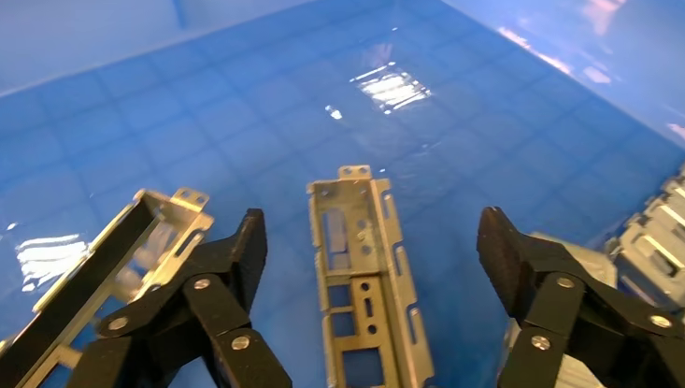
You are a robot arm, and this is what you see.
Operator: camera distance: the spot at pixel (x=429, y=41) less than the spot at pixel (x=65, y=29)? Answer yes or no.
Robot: No
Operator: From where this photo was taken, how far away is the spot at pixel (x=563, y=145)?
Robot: 23 centimetres
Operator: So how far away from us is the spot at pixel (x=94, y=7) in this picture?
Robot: 23 centimetres
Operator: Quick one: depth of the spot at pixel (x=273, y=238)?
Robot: 18 centimetres
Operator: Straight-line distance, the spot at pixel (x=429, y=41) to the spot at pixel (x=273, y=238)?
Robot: 19 centimetres
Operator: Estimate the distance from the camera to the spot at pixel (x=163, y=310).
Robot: 10 centimetres
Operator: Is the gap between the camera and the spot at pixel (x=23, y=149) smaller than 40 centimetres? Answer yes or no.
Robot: Yes
